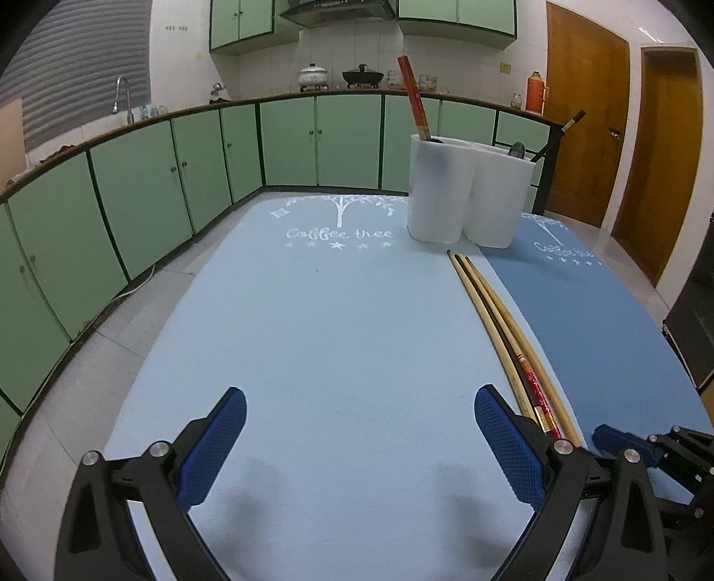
ok so the red chopstick at (414,100) and the holder at (467,195), which one is further away from the camera in this shot Answer: The holder.
Pick the nearer of the light blue mat at (314,339) and the spot at (371,390). Answer: The spot at (371,390).
How far away does the spot at (313,249) sit from the point where this was shot? Answer: ~31.5 centimetres.
Say which is nearer to the lens: the spot at (228,271) or the spot at (226,110). Answer: The spot at (228,271).
Which sits in front relative to the camera, the spot at (449,366) or the spot at (423,164)? Answer: The spot at (449,366).
what is distance of the spot at (497,273) to the camera Answer: ~28.5 centimetres.
